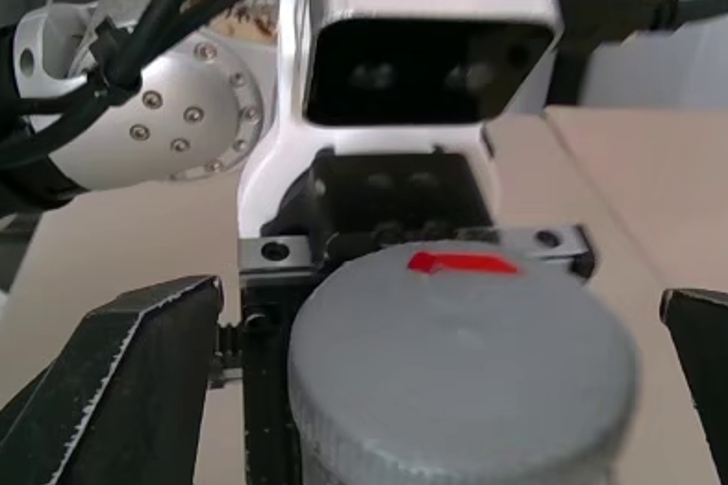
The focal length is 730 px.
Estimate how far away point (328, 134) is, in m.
0.156
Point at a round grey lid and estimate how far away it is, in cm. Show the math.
Position in the image: (465, 380)
Edges: (289, 383), (634, 383)
Apparent span = 634 - 289 = 345 px
Real span ≈ 4.6 cm
Distance = focal length * real span / apparent span = 730 * 4.6 / 345 = 9.7 cm
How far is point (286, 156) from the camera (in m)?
0.164
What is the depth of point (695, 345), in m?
0.094
